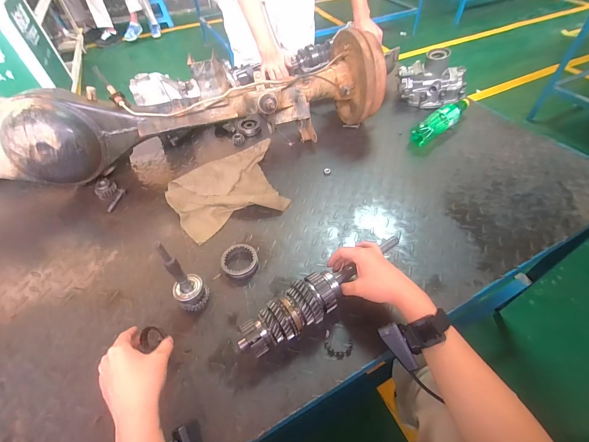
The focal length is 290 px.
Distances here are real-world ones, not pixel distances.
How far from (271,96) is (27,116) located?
1.640ft

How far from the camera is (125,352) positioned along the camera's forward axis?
0.381 meters

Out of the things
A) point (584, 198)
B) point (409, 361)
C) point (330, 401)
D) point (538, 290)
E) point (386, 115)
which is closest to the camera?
point (409, 361)

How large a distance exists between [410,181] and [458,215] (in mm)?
144

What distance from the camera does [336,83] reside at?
0.759 metres

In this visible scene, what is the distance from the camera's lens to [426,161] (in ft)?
2.510

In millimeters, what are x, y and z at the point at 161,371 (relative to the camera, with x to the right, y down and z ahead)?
(-179, 202, 385)

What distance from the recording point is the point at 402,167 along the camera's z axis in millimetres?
761

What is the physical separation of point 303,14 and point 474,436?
145.4 cm

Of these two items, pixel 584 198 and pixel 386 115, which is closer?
pixel 584 198

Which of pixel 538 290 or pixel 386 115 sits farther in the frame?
pixel 538 290

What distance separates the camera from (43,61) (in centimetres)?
206.5

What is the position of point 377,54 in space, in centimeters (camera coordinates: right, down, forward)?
(20.7, -41.6, 71.5)

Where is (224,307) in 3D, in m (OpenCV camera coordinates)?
(-0.129, 0.158, 0.523)

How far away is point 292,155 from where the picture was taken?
81.0 centimetres

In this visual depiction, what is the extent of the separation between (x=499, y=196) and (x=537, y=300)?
883 millimetres

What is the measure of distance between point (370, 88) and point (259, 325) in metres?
0.624

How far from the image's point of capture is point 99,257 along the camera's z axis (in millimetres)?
613

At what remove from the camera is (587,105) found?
1.850 meters

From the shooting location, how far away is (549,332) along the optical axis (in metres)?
1.119

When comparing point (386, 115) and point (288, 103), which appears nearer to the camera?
point (288, 103)

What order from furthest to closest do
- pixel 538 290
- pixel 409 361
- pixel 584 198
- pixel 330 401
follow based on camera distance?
pixel 538 290 → pixel 330 401 → pixel 584 198 → pixel 409 361
